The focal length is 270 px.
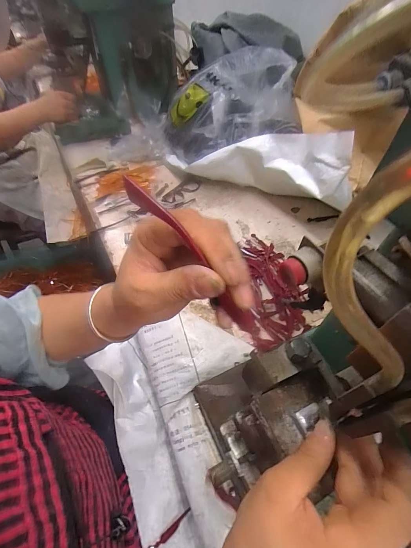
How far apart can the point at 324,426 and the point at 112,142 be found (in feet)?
3.02

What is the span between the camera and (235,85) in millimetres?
647

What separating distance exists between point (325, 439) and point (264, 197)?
60.1cm

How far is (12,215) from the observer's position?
36.16 inches

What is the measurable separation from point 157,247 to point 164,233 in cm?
1.7

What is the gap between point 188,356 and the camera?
0.42 metres

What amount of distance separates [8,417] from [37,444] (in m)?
0.04

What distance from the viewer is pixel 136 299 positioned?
0.17 m

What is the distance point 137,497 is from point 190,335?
0.23 meters

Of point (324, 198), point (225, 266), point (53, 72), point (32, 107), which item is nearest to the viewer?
point (225, 266)

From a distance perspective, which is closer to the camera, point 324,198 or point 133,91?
point 324,198

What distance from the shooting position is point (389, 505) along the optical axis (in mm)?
144

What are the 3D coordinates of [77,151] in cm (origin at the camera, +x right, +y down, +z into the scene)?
(-39.0, -37.2, 81.0)

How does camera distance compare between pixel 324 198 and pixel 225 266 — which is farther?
pixel 324 198

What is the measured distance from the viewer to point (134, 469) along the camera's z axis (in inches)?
15.01

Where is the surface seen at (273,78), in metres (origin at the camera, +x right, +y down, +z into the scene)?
(0.180, -0.522, 0.724)

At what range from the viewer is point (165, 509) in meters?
0.38

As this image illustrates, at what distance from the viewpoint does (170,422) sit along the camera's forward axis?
38.2cm

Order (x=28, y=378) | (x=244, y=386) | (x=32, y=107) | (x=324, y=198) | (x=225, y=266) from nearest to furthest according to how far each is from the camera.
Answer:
(x=225, y=266) → (x=28, y=378) → (x=244, y=386) → (x=324, y=198) → (x=32, y=107)

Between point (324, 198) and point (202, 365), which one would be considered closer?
point (202, 365)

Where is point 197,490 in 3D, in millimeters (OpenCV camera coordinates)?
(-10, 274, 333)

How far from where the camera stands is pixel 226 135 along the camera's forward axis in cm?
65.3

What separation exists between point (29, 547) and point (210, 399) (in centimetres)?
22.7
